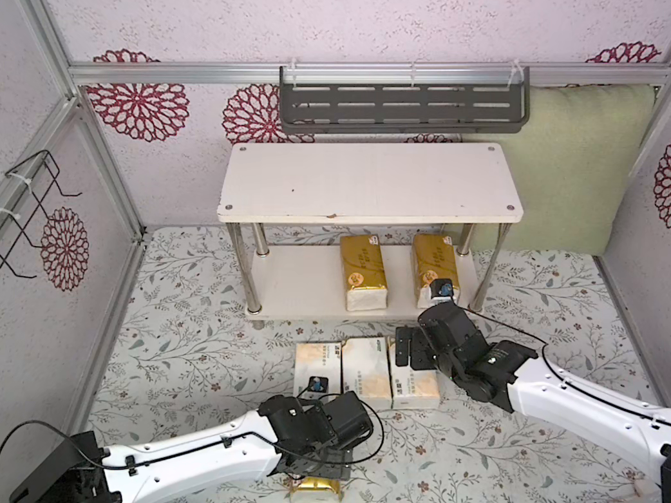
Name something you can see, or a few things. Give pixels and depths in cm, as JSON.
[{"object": "green fabric cushion", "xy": [573, 161], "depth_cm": 99.9}]
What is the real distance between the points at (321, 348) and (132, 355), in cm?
40.3
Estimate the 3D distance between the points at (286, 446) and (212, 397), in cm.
45.6
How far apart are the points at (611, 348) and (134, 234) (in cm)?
117.4
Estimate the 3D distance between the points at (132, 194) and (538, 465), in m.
1.090
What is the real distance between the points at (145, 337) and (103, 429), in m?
0.208
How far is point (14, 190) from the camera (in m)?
0.780
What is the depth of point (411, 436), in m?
0.897
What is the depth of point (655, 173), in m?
1.045
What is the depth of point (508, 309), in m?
1.085
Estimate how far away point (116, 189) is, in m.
1.155
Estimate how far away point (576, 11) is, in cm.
89.6
